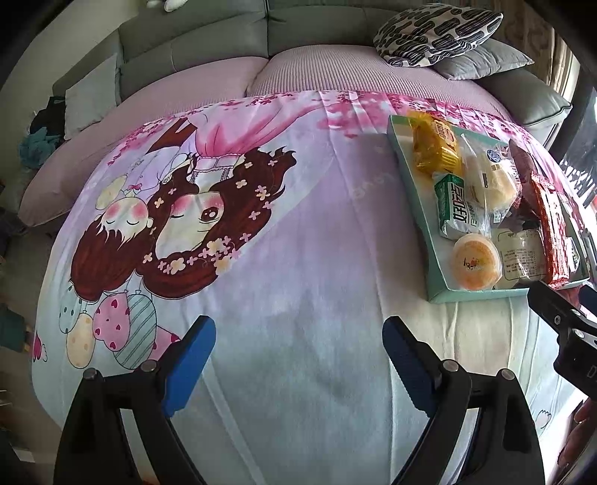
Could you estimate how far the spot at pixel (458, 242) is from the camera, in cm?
15.5 cm
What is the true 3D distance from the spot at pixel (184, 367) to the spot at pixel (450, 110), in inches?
20.7 in
